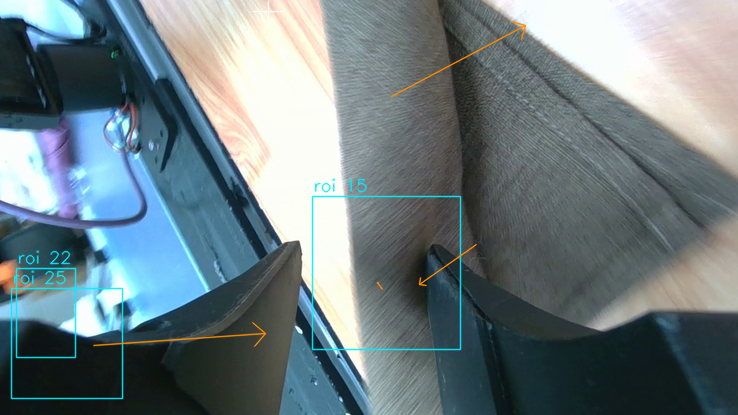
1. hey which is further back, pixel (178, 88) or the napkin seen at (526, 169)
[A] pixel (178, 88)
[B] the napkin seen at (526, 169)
A
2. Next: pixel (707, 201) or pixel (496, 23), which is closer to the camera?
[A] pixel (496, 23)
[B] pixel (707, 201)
B
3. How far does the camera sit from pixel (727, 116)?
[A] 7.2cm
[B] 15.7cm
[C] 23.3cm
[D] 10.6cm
D
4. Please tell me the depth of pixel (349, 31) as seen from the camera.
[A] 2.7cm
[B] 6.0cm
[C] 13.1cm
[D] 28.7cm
C
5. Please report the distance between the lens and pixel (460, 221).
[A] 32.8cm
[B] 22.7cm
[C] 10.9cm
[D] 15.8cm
D
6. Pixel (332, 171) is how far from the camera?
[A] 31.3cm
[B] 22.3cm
B
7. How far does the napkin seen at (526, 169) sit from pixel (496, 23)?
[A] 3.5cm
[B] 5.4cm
B
